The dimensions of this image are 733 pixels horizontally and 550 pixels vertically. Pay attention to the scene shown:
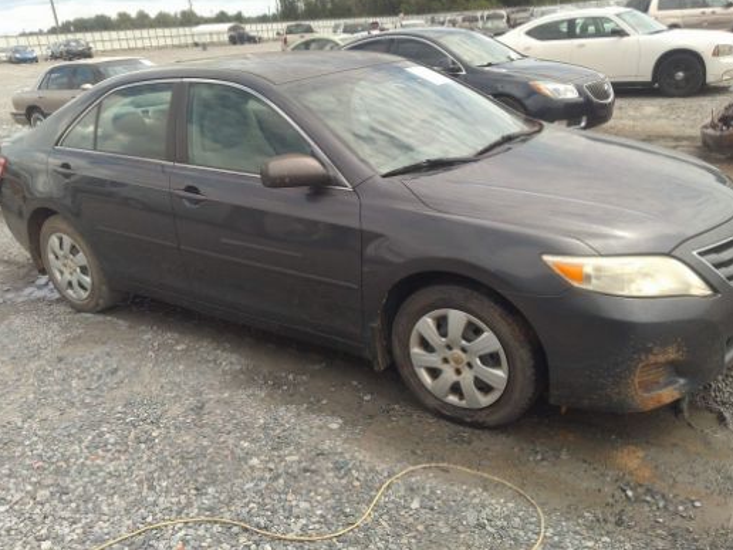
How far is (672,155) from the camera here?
147 inches

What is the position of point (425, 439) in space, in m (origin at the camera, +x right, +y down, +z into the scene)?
(0.27, 0.76, 3.18)

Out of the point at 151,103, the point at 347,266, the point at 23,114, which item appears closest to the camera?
the point at 347,266

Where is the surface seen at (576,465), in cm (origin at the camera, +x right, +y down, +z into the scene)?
(89, 81, 293)

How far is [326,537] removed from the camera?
261cm

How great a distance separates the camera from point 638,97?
12.7m

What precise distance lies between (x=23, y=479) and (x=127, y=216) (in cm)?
170

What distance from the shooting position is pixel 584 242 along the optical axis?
108 inches

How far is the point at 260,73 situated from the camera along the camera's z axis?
3807 millimetres

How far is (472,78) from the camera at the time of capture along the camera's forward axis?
30.1 feet

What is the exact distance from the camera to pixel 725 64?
11.8 m

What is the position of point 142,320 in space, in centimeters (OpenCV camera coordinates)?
(-154, 31, 483)

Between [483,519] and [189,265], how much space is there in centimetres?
224

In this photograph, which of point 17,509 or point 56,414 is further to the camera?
point 56,414

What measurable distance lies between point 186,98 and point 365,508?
98.0 inches

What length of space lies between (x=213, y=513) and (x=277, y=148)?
5.85 ft

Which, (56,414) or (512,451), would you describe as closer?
(512,451)

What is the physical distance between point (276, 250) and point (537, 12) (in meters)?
42.6

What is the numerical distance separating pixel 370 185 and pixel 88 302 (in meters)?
2.60

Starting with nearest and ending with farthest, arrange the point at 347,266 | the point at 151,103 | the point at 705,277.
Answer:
the point at 705,277
the point at 347,266
the point at 151,103

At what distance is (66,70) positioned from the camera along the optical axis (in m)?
13.2

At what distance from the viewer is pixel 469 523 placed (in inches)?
104

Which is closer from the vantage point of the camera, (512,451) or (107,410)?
(512,451)
